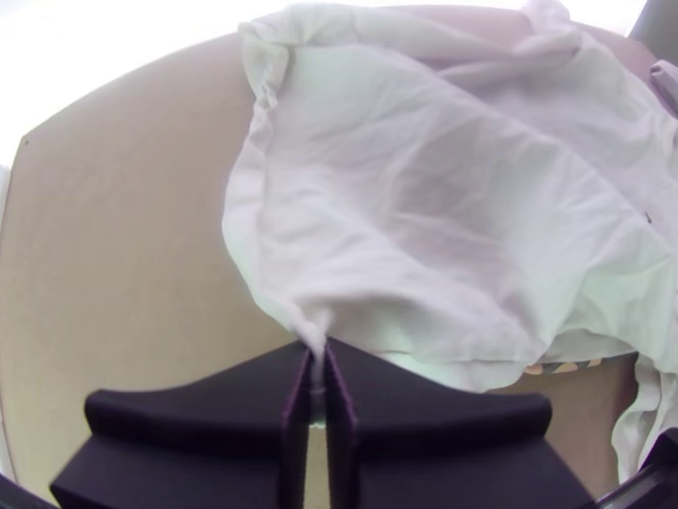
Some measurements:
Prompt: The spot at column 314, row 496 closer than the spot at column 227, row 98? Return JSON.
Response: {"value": true}

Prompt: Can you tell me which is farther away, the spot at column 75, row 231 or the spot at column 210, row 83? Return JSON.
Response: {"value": "spot at column 210, row 83"}

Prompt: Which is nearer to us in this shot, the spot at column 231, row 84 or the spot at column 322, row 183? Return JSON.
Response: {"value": "spot at column 322, row 183"}

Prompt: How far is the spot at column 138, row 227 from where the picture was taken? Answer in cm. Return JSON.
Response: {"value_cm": 21.6}

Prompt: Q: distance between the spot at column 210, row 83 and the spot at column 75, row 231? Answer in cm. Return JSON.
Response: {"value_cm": 18.6}

